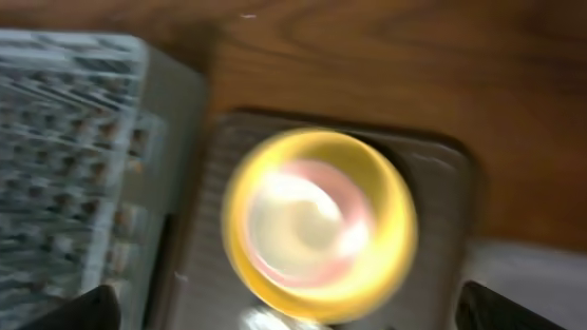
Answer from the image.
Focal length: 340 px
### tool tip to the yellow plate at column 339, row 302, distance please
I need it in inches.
10

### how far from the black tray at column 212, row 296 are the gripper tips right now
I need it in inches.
12

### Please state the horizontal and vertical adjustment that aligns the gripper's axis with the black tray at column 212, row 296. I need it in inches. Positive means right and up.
[-3, -8]

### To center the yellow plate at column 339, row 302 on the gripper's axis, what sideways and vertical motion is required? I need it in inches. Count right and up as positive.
[2, -7]

